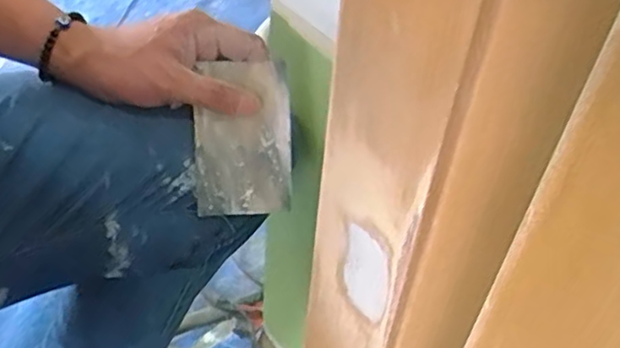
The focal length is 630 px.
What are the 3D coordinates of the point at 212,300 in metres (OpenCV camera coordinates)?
(-0.138, 0.179, 0.897)

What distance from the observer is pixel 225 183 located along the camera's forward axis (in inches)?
19.04

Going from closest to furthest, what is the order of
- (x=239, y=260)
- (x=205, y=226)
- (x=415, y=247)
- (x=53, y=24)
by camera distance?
(x=415, y=247) < (x=53, y=24) < (x=205, y=226) < (x=239, y=260)

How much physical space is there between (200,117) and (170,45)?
0.185ft

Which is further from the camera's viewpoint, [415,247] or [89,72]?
[89,72]

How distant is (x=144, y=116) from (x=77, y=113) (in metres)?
0.048

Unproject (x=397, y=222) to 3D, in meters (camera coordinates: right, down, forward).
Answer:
(0.032, 0.018, 0.232)

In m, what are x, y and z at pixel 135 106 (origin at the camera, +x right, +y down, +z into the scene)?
(-0.127, -0.049, 0.460)

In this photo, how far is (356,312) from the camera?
28.7 cm

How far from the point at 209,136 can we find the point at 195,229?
0.076m

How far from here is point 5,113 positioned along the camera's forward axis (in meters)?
0.453

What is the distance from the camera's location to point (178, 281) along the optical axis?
54.2 centimetres

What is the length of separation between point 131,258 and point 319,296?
23.3 cm

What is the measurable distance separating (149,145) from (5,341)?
53.6cm

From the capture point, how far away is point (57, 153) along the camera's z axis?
457mm

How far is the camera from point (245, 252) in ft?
3.124

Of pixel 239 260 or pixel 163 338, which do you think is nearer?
pixel 163 338

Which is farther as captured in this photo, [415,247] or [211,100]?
[211,100]

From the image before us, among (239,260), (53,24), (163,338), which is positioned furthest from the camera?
(239,260)

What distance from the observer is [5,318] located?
851 millimetres

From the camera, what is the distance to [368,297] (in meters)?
0.271

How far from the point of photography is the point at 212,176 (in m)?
0.479

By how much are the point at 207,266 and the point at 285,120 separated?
0.503 feet
